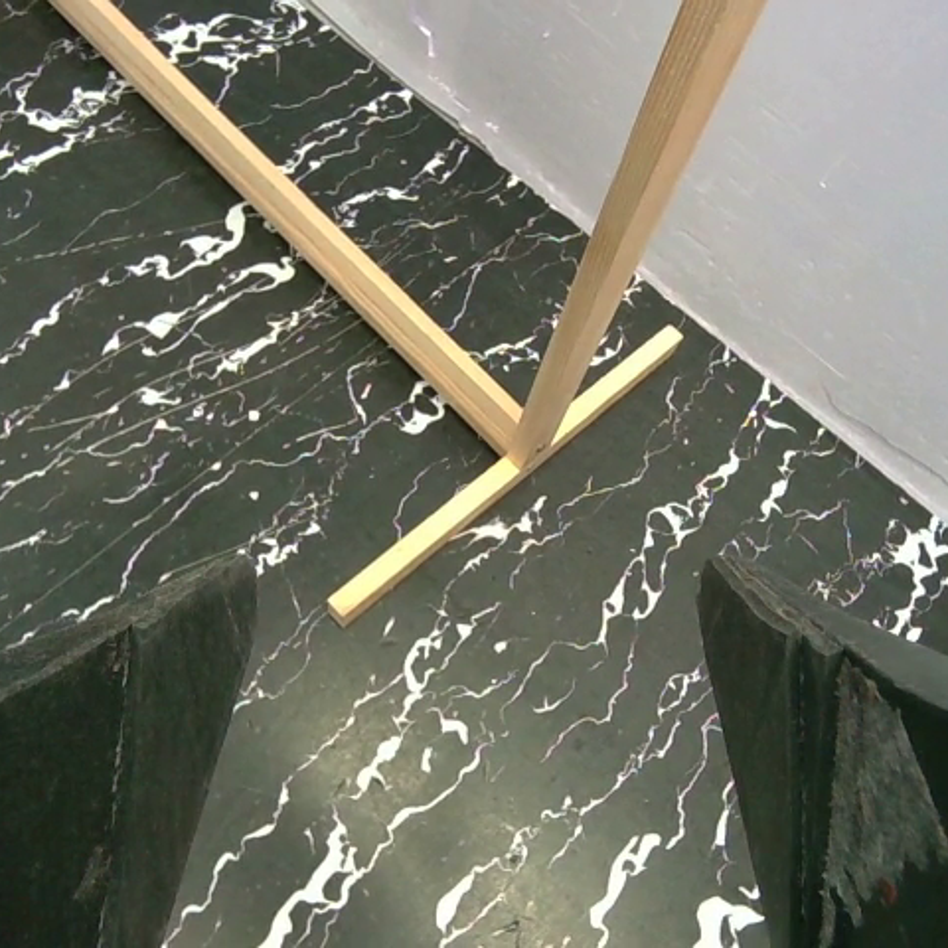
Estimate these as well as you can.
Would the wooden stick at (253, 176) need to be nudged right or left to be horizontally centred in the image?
Right
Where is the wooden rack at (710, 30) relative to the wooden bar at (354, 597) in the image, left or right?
Right
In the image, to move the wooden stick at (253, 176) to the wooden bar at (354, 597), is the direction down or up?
Down
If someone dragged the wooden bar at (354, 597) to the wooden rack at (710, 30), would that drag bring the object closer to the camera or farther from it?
Closer
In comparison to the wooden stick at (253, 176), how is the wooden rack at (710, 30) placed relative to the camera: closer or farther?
Closer
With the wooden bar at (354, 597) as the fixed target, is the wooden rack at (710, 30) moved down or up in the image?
Down
